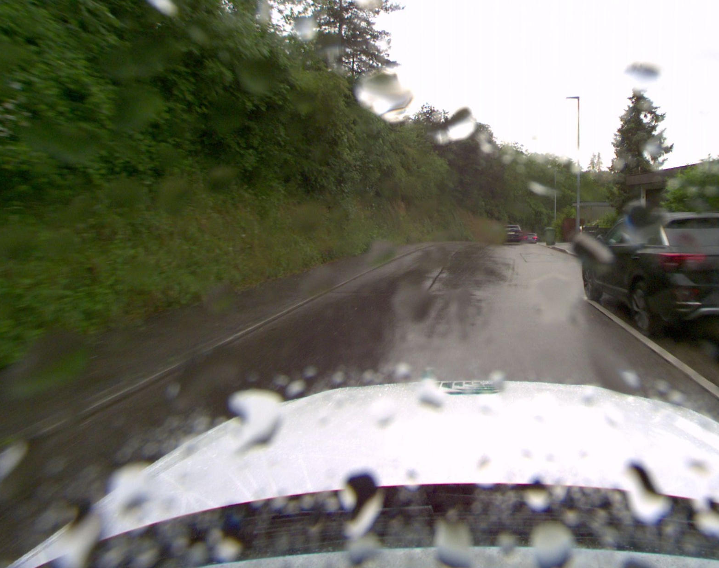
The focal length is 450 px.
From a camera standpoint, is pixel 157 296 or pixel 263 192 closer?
pixel 157 296

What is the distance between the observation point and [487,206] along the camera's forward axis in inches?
2460

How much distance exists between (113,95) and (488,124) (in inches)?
2029

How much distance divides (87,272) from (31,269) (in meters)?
0.59

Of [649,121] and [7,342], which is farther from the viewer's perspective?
[649,121]

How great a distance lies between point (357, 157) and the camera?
18548mm

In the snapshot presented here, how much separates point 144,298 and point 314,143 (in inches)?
325

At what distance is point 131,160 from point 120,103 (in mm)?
850

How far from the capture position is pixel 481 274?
11637 mm

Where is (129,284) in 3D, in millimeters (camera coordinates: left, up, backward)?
(3071, 68, -7155)

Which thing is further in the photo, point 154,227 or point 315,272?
point 315,272

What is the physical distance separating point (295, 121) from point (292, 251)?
13.6 feet

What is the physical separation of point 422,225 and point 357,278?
2012cm

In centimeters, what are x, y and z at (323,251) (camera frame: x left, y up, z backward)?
(100, 107, -1472)

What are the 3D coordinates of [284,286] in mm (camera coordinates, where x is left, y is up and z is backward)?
(1412, -4, -9763)

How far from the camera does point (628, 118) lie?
18.3m

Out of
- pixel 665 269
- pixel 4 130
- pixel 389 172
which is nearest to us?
pixel 665 269

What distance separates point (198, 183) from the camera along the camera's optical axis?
956cm

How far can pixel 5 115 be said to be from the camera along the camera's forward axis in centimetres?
577

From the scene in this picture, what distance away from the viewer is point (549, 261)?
14.7 metres

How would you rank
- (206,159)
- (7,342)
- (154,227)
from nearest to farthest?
(7,342)
(154,227)
(206,159)

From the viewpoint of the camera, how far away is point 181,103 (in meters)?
8.70

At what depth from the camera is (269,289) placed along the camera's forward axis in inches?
375
